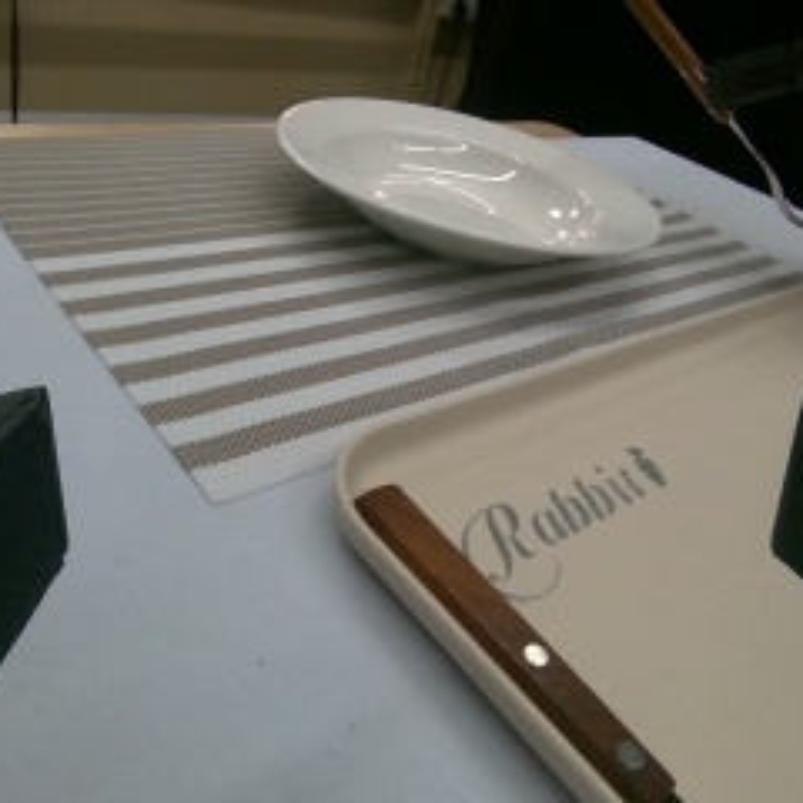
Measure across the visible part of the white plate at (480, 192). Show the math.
True span ≈ 19.8 cm
Edges: (279, 135), (652, 241)
Apparent span = sqrt((652 - 279)^2 + (241 - 135)^2) = 388 px
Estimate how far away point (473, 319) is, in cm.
32.9
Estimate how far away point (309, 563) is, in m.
0.195
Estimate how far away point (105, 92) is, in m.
1.540
